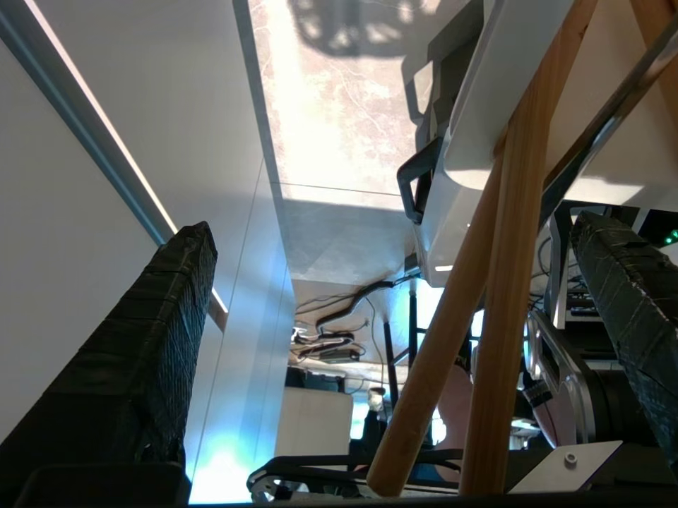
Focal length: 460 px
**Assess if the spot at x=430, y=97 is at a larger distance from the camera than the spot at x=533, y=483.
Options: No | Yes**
Yes

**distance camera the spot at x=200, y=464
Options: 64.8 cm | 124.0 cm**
64.8 cm

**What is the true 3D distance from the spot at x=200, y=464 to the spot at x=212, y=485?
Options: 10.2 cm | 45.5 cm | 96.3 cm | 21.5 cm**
10.2 cm

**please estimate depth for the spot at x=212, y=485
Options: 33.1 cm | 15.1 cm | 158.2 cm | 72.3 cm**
72.3 cm

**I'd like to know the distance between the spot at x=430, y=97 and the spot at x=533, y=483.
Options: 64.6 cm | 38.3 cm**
64.6 cm

